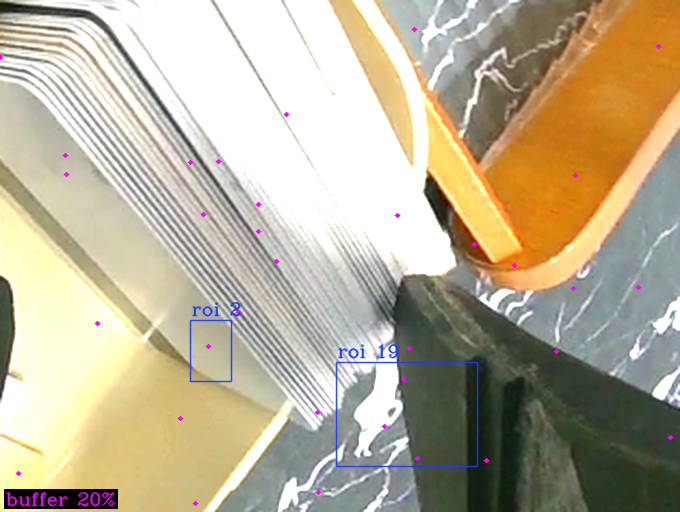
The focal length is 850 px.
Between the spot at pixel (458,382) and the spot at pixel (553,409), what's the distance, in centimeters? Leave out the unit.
2.2
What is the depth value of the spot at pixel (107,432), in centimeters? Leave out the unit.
18.5
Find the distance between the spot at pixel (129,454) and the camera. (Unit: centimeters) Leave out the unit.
17.9
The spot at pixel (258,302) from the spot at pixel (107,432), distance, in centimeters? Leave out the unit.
6.9
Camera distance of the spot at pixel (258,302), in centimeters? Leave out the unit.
13.6
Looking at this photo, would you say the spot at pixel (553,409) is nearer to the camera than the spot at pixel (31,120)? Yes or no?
yes
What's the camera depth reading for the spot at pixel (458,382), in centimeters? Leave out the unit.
10.9
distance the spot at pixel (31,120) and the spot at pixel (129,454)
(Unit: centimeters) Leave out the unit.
9.2
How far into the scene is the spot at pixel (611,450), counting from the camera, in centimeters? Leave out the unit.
7.2
